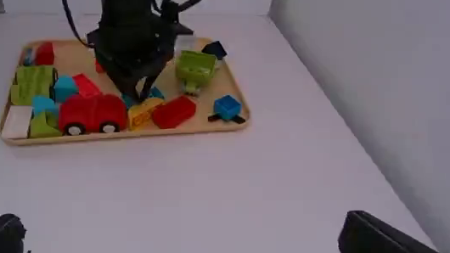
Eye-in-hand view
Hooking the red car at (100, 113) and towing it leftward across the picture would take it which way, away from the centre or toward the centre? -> Away from the centre
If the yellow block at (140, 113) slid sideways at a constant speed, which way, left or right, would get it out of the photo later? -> Right
